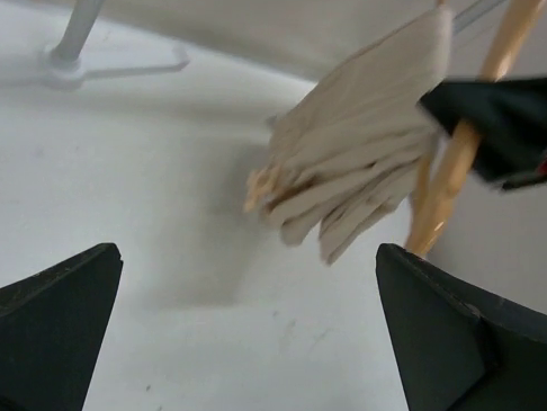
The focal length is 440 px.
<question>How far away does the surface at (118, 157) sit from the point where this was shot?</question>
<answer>0.552 metres.</answer>
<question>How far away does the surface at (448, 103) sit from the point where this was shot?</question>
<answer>0.306 metres.</answer>
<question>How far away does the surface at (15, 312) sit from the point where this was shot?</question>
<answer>0.086 metres.</answer>
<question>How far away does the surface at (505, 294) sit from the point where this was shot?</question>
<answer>0.782 metres.</answer>
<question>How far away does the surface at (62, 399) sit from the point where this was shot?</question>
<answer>0.106 metres.</answer>
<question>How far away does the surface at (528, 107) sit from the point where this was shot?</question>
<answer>0.290 metres.</answer>
